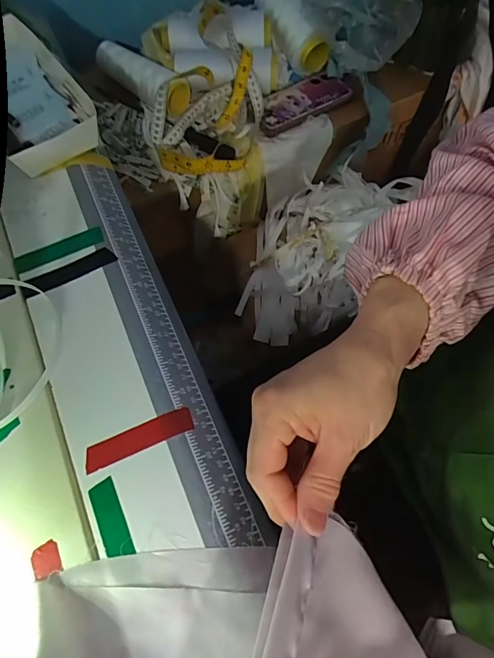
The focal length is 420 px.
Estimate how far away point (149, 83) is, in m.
0.614
